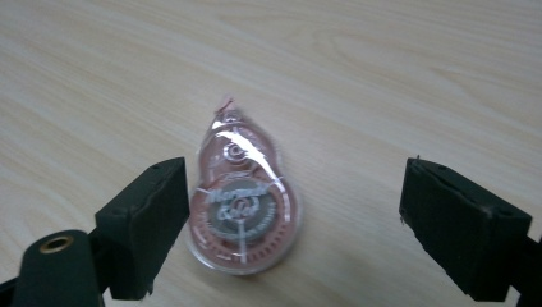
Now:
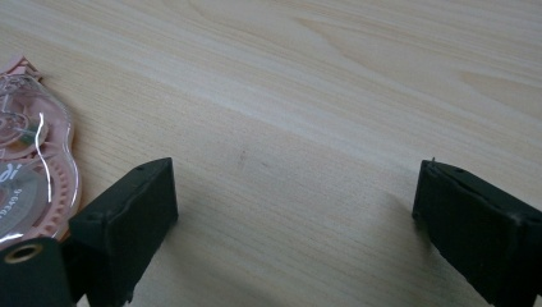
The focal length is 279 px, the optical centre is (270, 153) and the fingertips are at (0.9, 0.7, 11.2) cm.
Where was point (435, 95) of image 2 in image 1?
out of view
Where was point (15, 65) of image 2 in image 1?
[228, 102]
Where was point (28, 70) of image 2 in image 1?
[234, 106]
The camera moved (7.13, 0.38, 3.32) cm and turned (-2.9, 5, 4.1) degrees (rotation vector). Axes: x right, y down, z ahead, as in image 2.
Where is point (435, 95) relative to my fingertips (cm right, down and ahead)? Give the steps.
Match in image 1: out of view, so can't triangulate
Estimated depth ≈ 12.6 cm
Right of the camera = (x - centre x) × depth / focal length = (435 - 270) × 12.6 / 279 = 7.5 cm
Down from the camera = (y - centre y) × depth / focal length = (95 - 153) × 12.6 / 279 = -2.6 cm
From the fingertips = (right, down, depth) - fingertips = (7.5, -2.6, 12.6) - (0.9, 0.7, 11.2) = (6.6, -3.3, 1.4) cm
Between the fingers? no
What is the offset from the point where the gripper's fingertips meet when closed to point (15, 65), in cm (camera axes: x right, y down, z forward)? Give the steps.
Match in image 1: (228, 102)
Lens distortion: small
Corrected for the turn = (228, 102) rotated by (2.9, -5, -4.1) degrees = (198, 90)
Parallax in x = 198 - 15 = 183 px
Pixels from centre = 198 - 270 = -72 px
Depth = (focal length × move right - pixels from centre × move ahead) / parallax = (279 × 7.13 - (-72) × 3.32) / 183 = (1989.27 - (-239.04)) / 183 = 2228.31 / 183 = 12.2 cm
Right of the camera = (x - centre x) × depth / focal length = (15 - 270) × 12.2 / 279 = -11.2 cm
Down from the camera = (y - centre y) × depth / focal length = (65 - 153) × 12.2 / 279 = -3.8 cm
From the fingertips = (right, down, depth) - fingertips = (-11.2, -3.8, 12.2) - (0.9, 0.7, 11.2) = (-12.1, -4.5, 1.0) cm
Between the fingers? no
